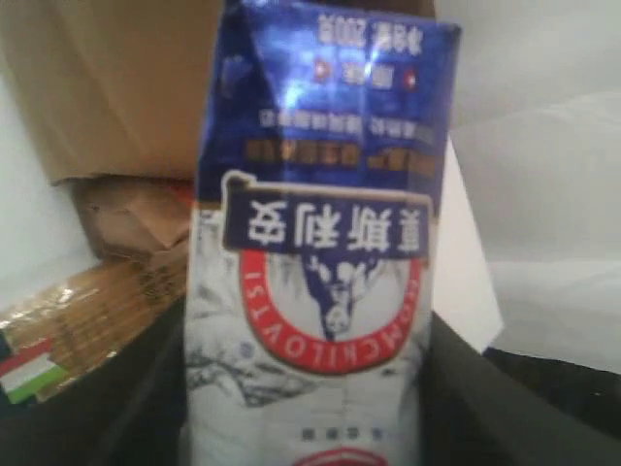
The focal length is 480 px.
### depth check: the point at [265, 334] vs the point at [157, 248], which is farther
point at [157, 248]

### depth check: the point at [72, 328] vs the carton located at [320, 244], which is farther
point at [72, 328]

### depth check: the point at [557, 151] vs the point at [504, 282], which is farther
point at [504, 282]

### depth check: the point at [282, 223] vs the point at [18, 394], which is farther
point at [18, 394]

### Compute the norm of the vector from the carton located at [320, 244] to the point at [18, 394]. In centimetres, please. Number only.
33.6

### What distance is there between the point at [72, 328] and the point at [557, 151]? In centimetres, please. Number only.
60.3

